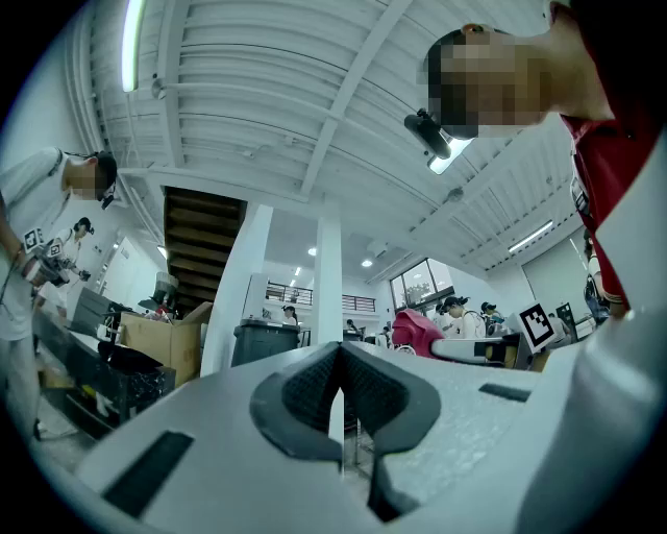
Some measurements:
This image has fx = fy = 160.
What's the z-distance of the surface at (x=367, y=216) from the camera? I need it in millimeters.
2272 mm
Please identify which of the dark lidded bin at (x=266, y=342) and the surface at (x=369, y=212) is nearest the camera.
the dark lidded bin at (x=266, y=342)
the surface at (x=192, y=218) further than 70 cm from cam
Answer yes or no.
yes
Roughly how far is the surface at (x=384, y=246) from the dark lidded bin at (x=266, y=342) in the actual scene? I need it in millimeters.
4046 mm
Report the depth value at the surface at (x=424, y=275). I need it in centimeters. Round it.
598 cm
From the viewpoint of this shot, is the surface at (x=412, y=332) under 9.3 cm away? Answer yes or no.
no
